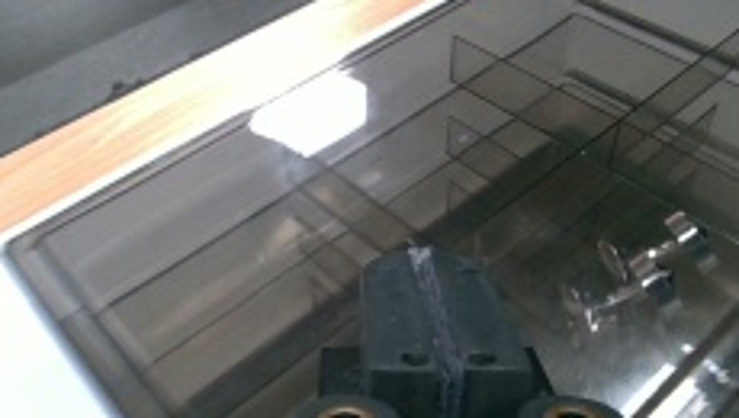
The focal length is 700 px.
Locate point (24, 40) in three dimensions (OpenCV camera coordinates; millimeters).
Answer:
(-771, -374, 1561)

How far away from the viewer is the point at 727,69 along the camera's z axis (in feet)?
0.82

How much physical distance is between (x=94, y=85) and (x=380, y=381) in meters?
1.49

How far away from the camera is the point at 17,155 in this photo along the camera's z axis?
36.6 cm

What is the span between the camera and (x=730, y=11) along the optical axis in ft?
0.80

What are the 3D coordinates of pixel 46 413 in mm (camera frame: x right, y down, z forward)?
(-115, 72, 238)

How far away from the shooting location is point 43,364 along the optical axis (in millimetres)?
253

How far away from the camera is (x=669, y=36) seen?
261mm

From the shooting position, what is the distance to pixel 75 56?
1.51 metres

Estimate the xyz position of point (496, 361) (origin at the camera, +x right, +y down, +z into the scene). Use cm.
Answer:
(1.5, 1.8, 8.1)

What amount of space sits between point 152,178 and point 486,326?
0.12 m

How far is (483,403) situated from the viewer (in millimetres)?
80

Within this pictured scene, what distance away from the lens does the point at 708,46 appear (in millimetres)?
252

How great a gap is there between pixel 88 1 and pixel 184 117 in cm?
147.0

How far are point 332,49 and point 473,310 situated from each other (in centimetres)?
34.4

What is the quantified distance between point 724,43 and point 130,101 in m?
0.30

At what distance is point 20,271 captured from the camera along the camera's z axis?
6.01 inches
